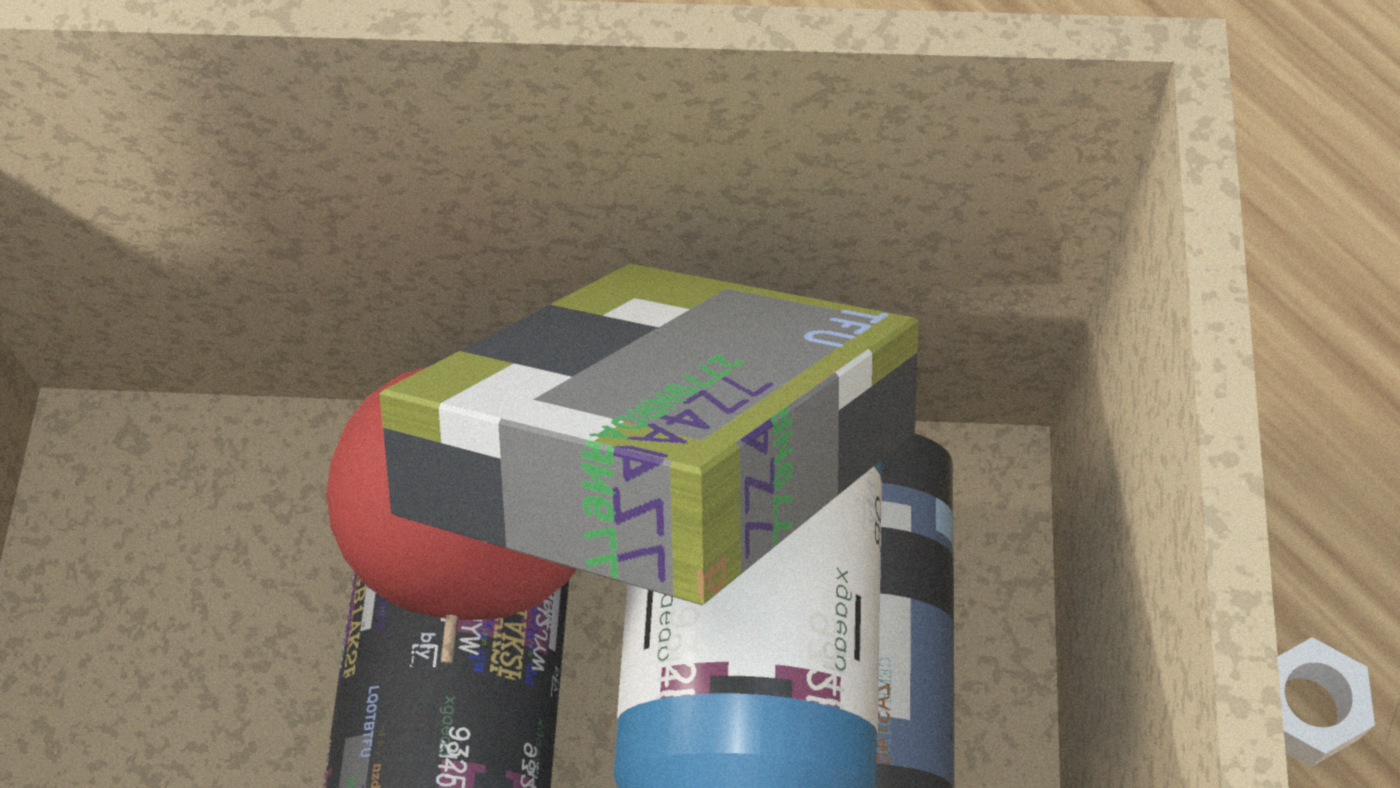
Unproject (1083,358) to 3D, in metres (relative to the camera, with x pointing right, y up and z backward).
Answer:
(0.093, 0.009, -0.453)

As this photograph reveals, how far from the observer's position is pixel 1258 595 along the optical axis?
311 millimetres

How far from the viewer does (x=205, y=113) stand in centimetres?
39.1

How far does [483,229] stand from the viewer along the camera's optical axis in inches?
16.87

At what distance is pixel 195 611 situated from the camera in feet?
1.611

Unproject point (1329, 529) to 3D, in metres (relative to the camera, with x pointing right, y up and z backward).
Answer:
(0.167, -0.036, -0.496)

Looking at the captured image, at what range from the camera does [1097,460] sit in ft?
1.402

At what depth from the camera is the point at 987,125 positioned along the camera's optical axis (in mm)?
380

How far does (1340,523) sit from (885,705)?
5.87 inches

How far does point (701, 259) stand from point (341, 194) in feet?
0.274

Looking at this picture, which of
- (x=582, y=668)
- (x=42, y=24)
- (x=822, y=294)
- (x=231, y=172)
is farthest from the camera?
(x=582, y=668)

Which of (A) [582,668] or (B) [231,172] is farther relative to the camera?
(A) [582,668]

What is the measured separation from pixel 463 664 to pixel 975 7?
269mm

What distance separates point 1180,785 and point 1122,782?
5.6 centimetres

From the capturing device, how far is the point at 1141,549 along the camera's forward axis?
0.371 meters

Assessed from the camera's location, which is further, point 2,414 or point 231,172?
point 2,414

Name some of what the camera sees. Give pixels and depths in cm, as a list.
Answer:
- box [652, 426]: 33.0 cm

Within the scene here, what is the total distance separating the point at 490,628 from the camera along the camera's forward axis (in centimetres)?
43.4
